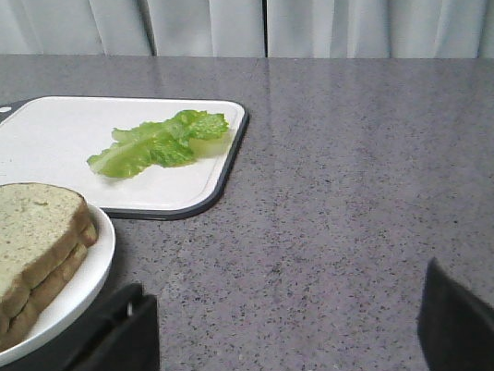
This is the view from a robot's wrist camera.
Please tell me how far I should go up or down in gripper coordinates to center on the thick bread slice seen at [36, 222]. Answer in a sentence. You'd move 7.8 centimetres down.
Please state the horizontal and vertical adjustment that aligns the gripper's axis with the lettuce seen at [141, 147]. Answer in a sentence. It's 15.0 centimetres left and 5.8 centimetres down in the gripper's frame.
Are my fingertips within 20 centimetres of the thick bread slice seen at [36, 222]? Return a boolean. false
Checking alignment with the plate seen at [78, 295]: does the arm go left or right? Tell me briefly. Hmm, left.
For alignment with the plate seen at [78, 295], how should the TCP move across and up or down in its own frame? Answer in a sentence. To line the gripper up with the plate seen at [78, 295] in its own frame, it should move 15.1 centimetres left and 12.1 centimetres down.
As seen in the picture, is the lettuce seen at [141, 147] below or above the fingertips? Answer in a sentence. The lettuce seen at [141, 147] appears above the fingertips in the picture.
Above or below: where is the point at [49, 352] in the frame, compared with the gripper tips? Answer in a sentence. The point at [49, 352] appears below the gripper tips in the frame.
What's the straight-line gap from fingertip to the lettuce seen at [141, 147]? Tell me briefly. About 40.3 centimetres straight-line.
